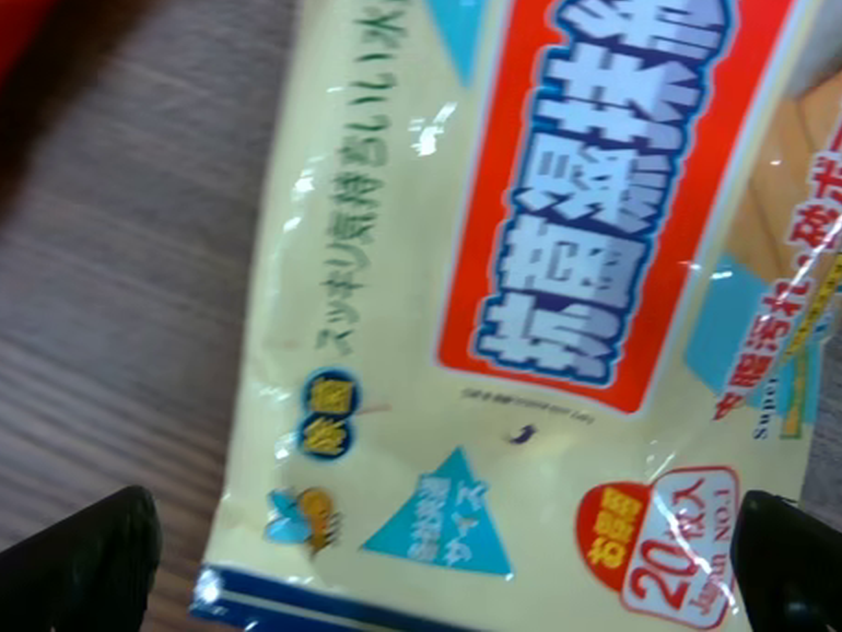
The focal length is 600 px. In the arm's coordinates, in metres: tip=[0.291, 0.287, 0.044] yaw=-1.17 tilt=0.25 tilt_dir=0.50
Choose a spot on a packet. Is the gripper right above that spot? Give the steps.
Packet: pixel (592, 146)
Spot straight below the gripper: (449, 438)
Offset right in the picture ≈ 0.025 m
Offset up in the picture ≈ 0.059 m
Picture right, in the arm's axes = (cos(yaw), sin(yaw)) = (cos(-1.17), sin(-1.17)) = (0.390, -0.921)
Picture up, in the arm's axes = (-sin(yaw), cos(yaw)) = (0.921, 0.390)
Move = offset right · picture right + offset up · picture up = 0.025 · (0.390, -0.921) + 0.059 · (0.921, 0.390) = (0.064, 0.000) m
Target = tip + move = (0.291, 0.287) + (0.064, 0.000) = (0.355, 0.287) m
Distance to move = √(0.064² + 0.000²) = 0.064 m
Lined up (within 0.02 m)? 0.064 ≥ 0.02, so no
